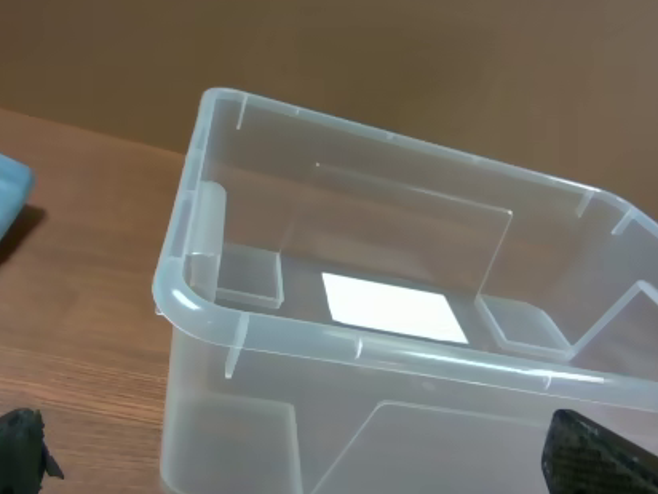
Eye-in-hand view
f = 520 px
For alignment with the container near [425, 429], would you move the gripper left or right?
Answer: right
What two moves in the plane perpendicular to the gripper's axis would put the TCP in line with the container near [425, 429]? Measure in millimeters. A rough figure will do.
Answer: right: 54 millimeters and down: 91 millimeters
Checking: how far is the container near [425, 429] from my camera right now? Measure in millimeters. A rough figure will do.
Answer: about 218 millimeters
